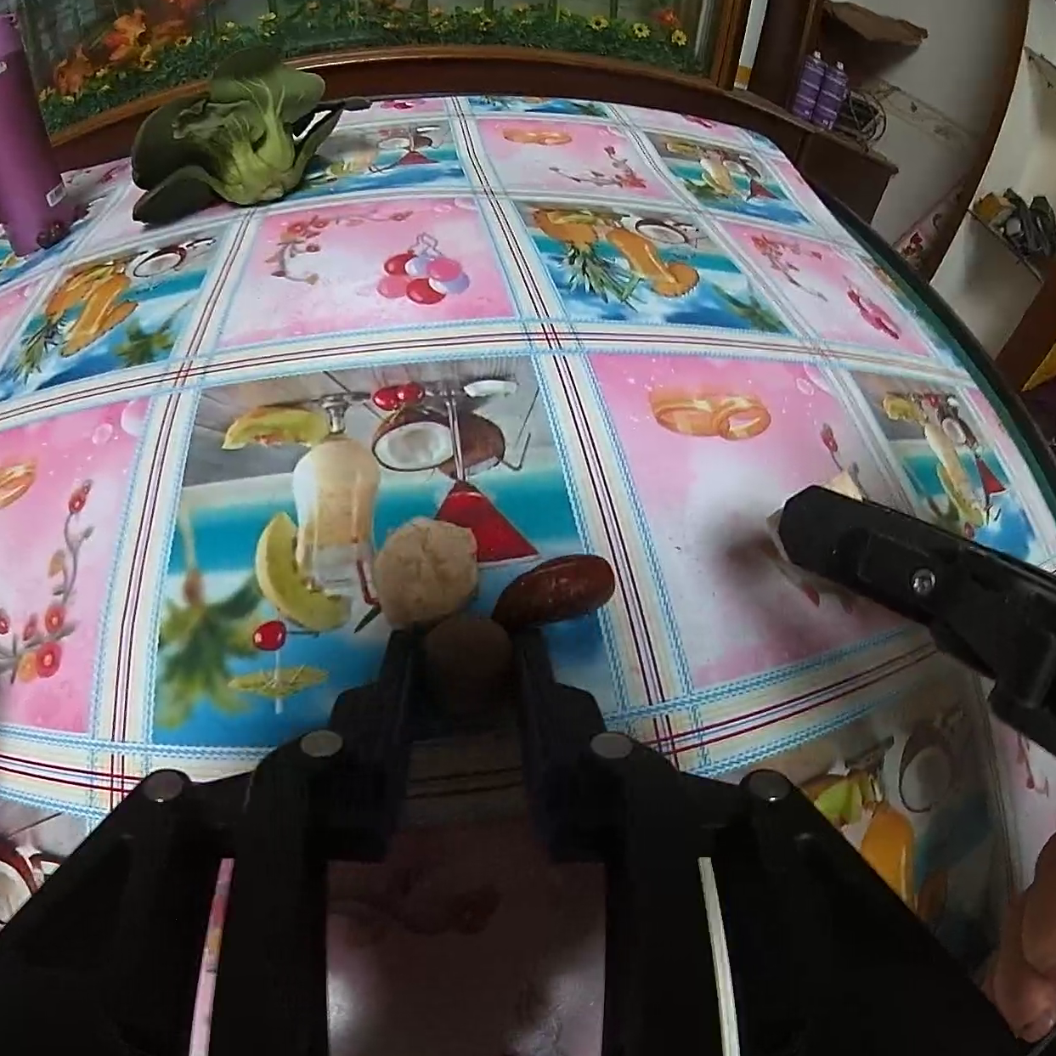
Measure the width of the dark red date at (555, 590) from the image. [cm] 1.4
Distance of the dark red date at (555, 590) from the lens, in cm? 11.3
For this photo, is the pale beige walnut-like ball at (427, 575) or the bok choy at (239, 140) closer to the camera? pale beige walnut-like ball
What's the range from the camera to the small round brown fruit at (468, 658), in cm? 10.4
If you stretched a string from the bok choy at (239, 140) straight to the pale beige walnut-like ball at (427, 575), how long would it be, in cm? 26.4
